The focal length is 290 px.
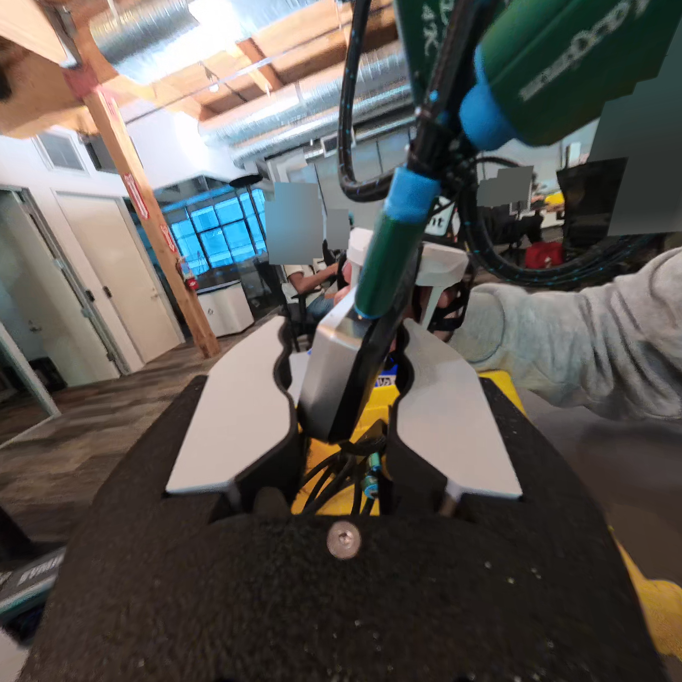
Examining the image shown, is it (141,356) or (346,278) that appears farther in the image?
(141,356)

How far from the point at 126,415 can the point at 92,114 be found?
2996 mm

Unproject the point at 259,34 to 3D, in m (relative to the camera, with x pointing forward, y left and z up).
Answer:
(3.418, 0.974, 3.656)

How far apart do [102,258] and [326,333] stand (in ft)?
17.14

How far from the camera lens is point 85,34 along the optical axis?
2595mm

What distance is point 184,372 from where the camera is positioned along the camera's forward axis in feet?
11.32

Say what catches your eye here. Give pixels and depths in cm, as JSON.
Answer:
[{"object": "green plug", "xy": [384, 265], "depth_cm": 7.6}]

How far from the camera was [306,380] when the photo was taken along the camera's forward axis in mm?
98

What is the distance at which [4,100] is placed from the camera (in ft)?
9.62

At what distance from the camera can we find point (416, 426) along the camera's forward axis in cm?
7.5

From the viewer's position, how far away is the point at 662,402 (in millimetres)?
263

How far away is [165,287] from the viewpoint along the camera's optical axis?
4950 mm

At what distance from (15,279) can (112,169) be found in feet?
6.46

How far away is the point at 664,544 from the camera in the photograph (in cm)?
22.4

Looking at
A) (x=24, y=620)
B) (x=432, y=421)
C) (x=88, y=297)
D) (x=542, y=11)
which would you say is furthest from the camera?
(x=88, y=297)

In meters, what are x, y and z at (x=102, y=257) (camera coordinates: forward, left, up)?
(3.984, 3.321, 1.160)

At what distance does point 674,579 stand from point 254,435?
0.33 metres

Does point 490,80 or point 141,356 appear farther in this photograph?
point 141,356
